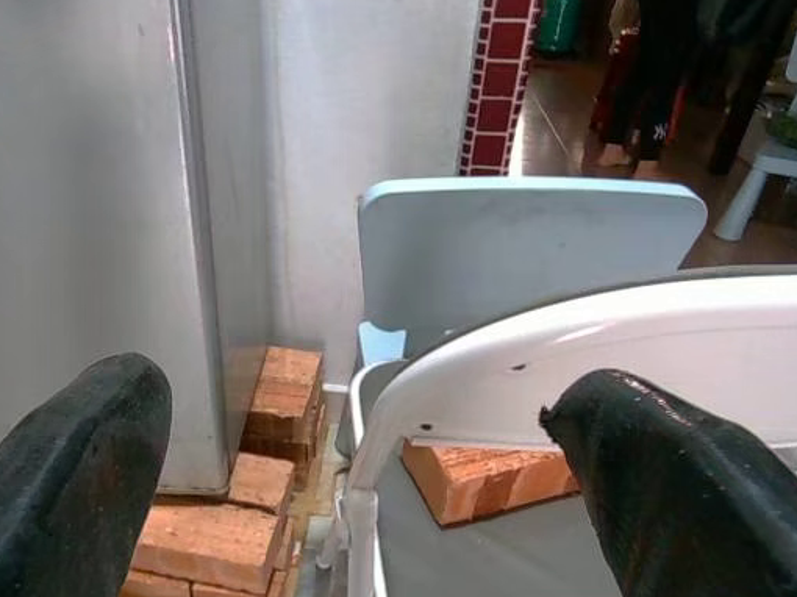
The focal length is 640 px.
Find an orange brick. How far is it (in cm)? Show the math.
Location: (213, 544)
Edges: (199, 582), (214, 505)
Apparent span = √((214 − 199)² + (582 − 505)²) = 78 px
Real span ≈ 9.6 cm
Distance from the camera = focal length × real span ÷ apparent span = 640 × 9.6 ÷ 78 = 78.8 cm
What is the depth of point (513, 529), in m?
0.548
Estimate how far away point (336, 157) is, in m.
1.000
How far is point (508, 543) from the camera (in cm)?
53.7
